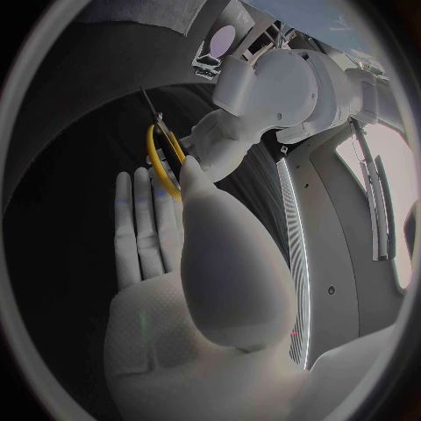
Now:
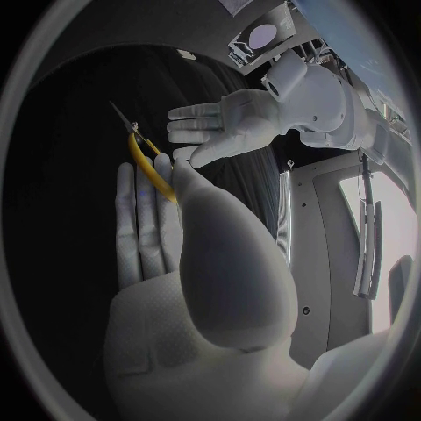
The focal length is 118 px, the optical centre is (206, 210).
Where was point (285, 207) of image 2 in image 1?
[288, 193]
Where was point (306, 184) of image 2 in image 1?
[304, 164]
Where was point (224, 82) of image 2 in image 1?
[201, 95]
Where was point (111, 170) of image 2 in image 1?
[110, 219]
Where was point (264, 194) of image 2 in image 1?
[264, 189]
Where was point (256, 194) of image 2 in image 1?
[256, 192]
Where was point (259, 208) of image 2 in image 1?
[261, 203]
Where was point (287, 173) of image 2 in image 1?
[283, 160]
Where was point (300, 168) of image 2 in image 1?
[294, 151]
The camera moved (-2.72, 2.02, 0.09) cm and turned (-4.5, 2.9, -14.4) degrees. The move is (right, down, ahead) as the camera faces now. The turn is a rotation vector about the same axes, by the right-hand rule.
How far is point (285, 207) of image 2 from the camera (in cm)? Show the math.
Same point in image 1: (288, 193)
Lens distortion: too large to triangulate
Depth by eye ≈ 182.7 cm
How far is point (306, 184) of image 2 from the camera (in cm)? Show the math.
Same point in image 1: (304, 164)
Lens distortion: too large to triangulate
Depth by eye ≈ 173.1 cm
